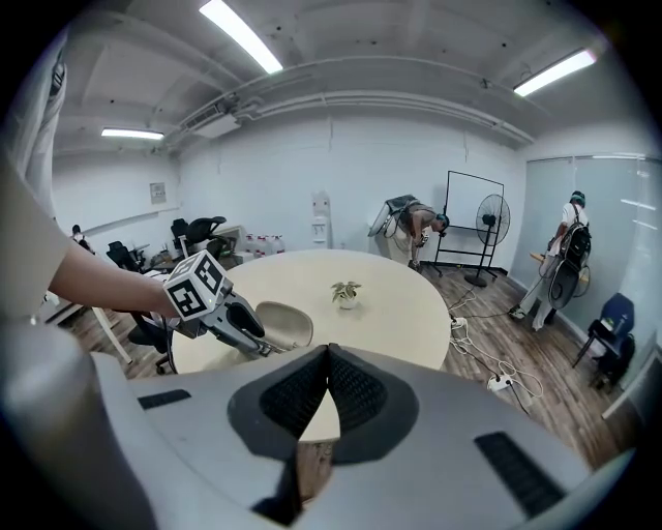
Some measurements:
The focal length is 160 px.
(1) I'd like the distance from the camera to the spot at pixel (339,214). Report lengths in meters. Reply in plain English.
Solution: About 2.70 m from the camera.
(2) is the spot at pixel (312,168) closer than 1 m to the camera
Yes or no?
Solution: No
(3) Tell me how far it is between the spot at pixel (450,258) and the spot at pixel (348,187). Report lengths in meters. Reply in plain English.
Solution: Around 2.31 m, point to point.
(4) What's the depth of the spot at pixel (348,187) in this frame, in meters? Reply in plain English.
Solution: About 2.49 m.
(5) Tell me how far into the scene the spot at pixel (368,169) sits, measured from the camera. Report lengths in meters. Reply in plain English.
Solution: 2.31 m.
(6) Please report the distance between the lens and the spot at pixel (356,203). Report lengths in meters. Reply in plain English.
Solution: The spot at pixel (356,203) sits about 2.57 m away.
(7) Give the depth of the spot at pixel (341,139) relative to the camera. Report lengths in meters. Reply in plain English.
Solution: 2.18 m or so.
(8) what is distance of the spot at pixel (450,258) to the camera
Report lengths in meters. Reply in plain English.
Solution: It's 2.56 m away.
